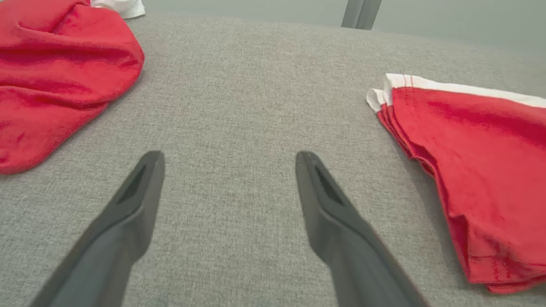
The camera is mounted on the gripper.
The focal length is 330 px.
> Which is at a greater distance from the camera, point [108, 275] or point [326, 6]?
point [326, 6]
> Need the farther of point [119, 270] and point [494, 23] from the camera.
point [494, 23]
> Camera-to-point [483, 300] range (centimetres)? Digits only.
17.4
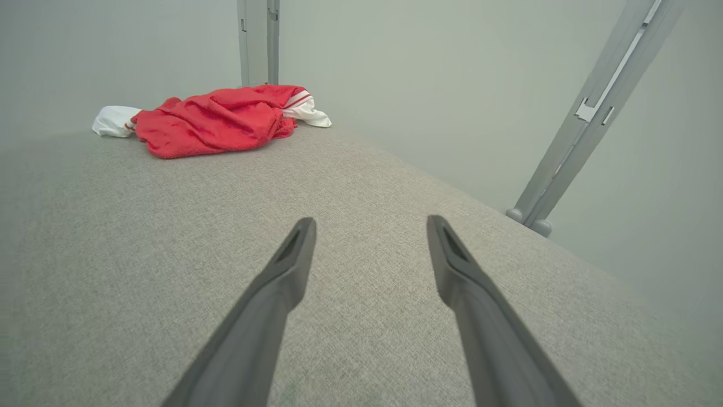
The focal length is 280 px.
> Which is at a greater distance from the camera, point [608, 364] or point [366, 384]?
point [608, 364]
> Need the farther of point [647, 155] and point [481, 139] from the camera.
point [481, 139]
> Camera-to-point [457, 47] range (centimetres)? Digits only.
61.9
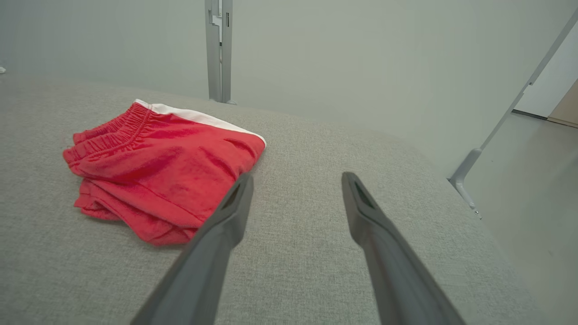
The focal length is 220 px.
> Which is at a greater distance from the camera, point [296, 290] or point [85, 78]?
point [85, 78]
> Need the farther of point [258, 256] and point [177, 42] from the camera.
point [177, 42]
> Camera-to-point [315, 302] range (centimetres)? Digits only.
17.6
